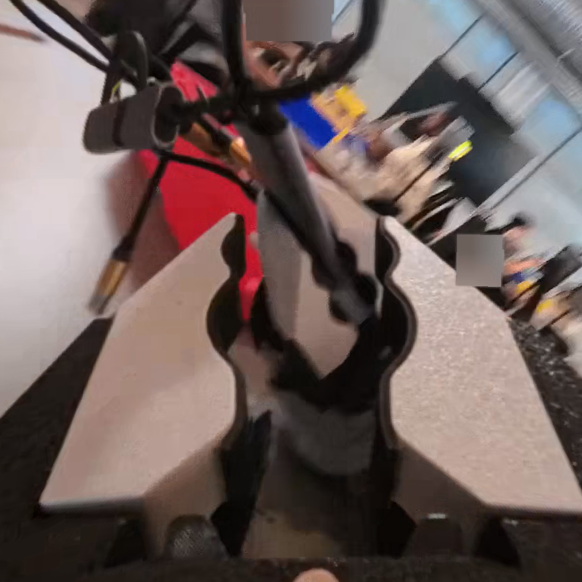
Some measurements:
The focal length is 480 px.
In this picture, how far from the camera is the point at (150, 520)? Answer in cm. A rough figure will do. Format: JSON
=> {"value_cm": 7}
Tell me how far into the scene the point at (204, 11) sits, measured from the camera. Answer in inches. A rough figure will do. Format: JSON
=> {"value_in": 73}
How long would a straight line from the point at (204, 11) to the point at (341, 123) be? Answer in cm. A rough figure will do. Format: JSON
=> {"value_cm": 88}
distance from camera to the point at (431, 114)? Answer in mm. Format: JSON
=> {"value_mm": 3244}
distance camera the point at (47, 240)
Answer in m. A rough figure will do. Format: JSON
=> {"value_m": 0.34}
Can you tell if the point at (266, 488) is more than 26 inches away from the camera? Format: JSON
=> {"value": false}
